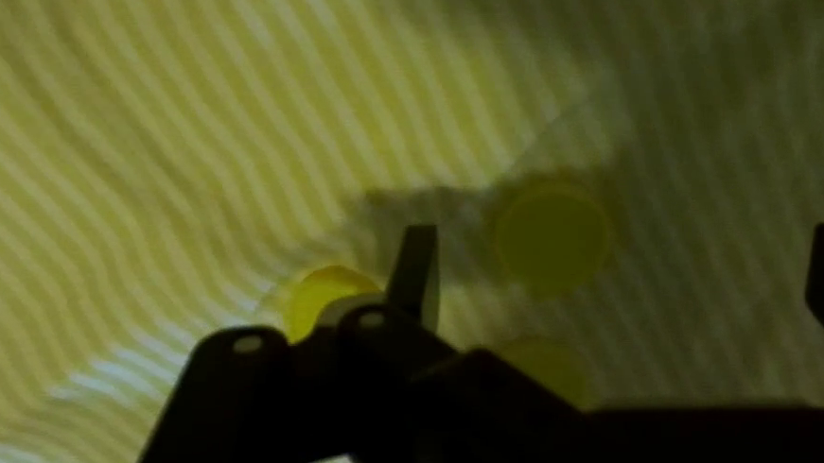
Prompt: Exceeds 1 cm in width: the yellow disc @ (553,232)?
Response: yes

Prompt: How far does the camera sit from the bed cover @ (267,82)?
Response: approximately 17.8 cm

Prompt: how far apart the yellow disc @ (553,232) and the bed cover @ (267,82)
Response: approximately 8.5 cm

